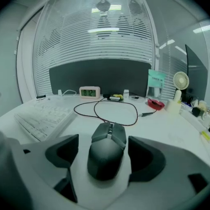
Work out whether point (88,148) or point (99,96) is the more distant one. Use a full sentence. Out of point (88,148) and point (99,96), the one further from the camera is point (99,96).
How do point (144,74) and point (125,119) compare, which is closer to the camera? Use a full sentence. Of point (144,74) and point (125,119), the camera is closer to point (125,119).
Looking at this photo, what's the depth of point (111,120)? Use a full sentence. Relative to the camera, point (111,120) sits at a depth of 20.0 cm.
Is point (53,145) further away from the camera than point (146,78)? no
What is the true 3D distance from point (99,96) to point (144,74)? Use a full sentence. Going straight from point (99,96) to point (144,74) covers 34.6 cm.
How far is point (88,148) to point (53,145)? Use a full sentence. A straight line from point (88,148) to point (53,145) would be 7.9 cm long.
